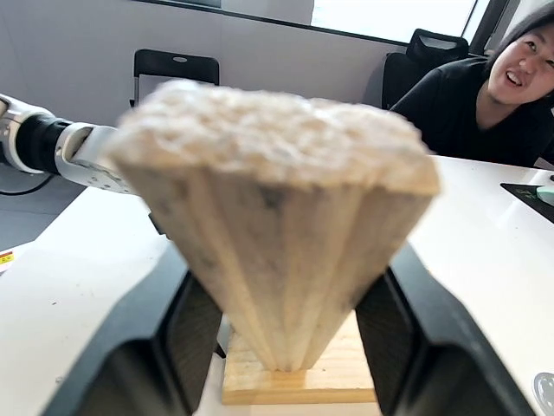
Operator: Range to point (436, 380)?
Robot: Approximately 5.4 centimetres.
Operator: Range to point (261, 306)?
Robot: Approximately 7.0 centimetres.
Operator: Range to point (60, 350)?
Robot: Approximately 21.1 centimetres.
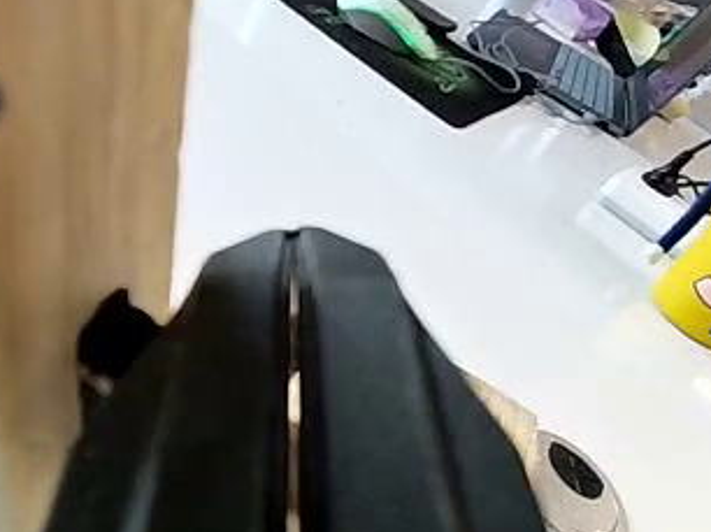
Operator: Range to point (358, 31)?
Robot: Approximately 74.0 centimetres.
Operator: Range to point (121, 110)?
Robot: Approximately 7.5 centimetres.
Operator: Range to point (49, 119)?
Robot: Approximately 6.5 centimetres.
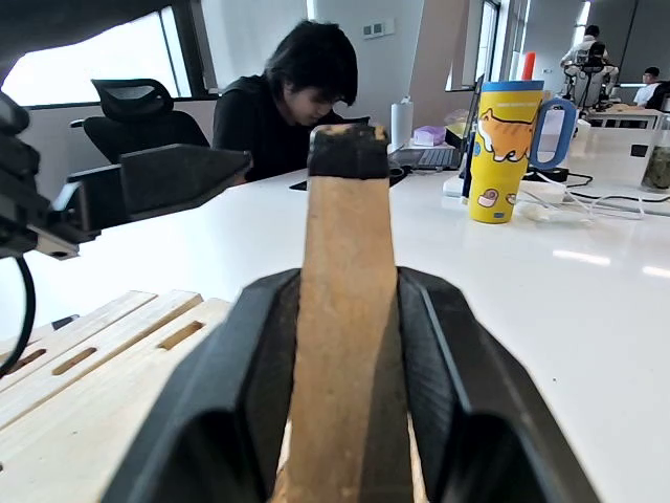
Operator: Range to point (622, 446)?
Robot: Approximately 18.5 centimetres.
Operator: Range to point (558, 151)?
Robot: Approximately 47.8 centimetres.
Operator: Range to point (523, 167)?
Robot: Approximately 48.1 centimetres.
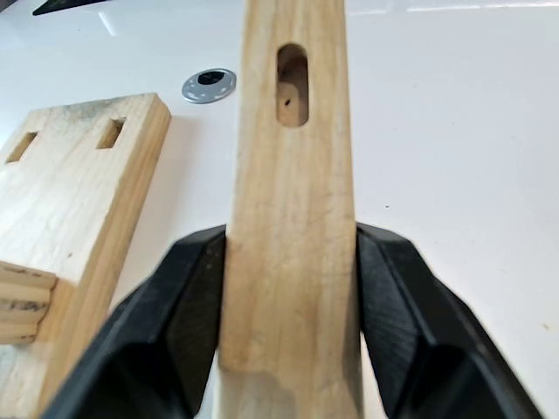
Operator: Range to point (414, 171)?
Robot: Approximately 18.8 centimetres.
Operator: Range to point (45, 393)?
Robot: Approximately 12.2 centimetres.
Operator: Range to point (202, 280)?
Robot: Approximately 6.8 centimetres.
